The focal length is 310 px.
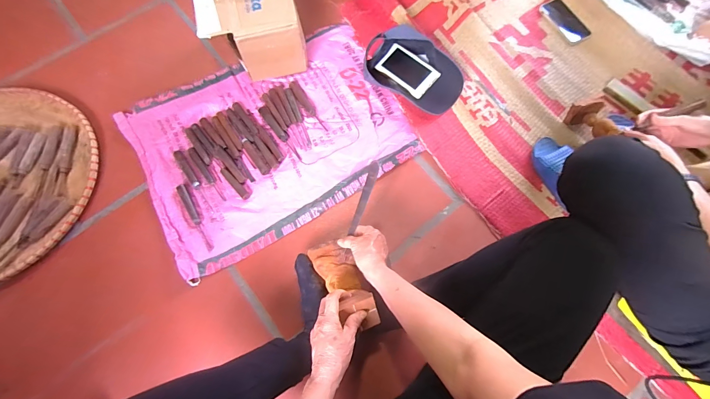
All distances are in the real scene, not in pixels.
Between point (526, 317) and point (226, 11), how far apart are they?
2.750ft

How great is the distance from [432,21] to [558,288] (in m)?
0.807

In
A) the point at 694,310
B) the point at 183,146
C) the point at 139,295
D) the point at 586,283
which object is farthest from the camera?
the point at 183,146

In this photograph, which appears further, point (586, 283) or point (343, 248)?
point (343, 248)

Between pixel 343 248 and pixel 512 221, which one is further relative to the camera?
pixel 512 221

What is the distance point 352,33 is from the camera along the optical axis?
2.903ft

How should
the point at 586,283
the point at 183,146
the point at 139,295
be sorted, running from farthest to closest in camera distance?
the point at 183,146 → the point at 139,295 → the point at 586,283

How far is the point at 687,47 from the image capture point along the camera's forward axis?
0.792 metres

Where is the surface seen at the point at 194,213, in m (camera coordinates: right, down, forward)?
(-0.379, 0.033, 0.729)

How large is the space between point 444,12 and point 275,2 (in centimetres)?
49.3

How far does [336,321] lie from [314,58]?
27.23 inches

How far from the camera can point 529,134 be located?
2.637ft

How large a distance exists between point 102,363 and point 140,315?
103mm

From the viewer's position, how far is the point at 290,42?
74.6 cm

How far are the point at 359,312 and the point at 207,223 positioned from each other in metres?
0.429

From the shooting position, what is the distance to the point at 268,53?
2.507 ft

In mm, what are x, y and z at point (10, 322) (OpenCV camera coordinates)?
(-730, 260, 654)

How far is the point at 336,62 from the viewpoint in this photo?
852 mm

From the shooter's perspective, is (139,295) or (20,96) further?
(20,96)

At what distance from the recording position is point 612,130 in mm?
702

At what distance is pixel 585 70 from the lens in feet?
2.792

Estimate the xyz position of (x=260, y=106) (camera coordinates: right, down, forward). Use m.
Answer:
(-0.251, -0.248, 0.820)

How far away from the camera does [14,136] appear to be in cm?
75.6
